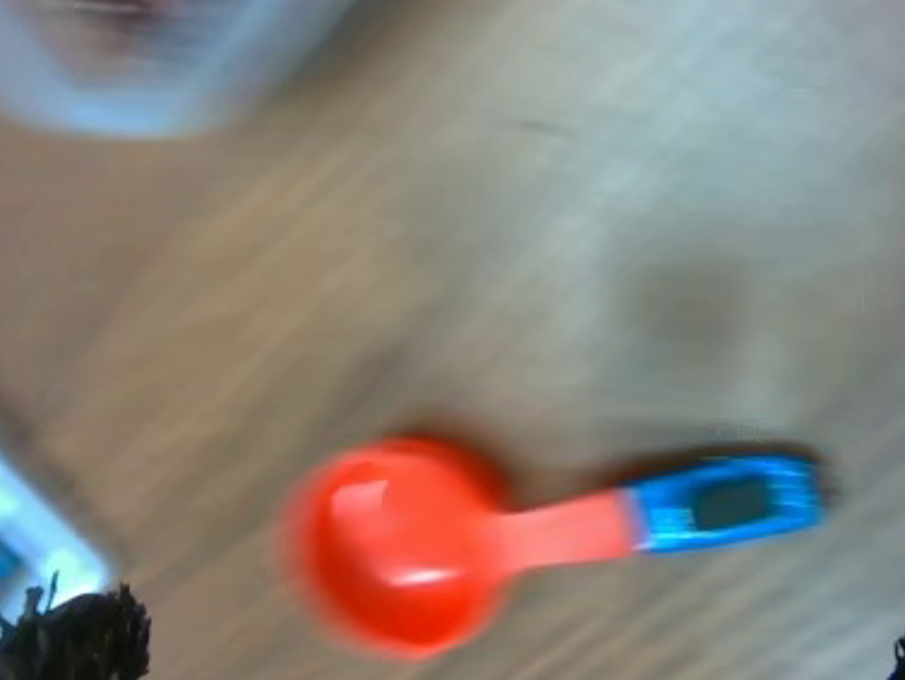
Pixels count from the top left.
How distant is the scoop from the gripper fingertips?
6.0 inches
